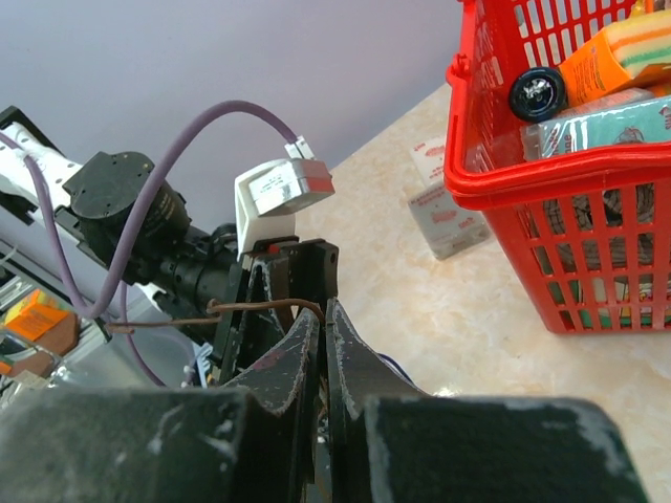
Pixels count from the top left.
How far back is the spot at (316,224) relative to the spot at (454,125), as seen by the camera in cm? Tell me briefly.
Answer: About 42.9 centimetres further away.
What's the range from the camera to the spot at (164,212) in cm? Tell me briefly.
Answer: Somewhere near 27.0 centimetres.
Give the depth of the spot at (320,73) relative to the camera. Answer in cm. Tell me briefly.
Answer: 74.9 centimetres.
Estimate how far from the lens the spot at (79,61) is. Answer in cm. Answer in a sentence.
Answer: It's about 59.9 centimetres away.
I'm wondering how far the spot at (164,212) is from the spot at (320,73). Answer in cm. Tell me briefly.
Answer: About 57.3 centimetres apart.
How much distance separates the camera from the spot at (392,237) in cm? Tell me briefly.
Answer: Roughly 59.3 centimetres.
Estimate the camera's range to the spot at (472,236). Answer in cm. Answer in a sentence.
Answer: The camera is 50.3 centimetres from the spot at (472,236).
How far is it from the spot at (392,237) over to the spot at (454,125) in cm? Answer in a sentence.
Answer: I'd say 32.6 centimetres.
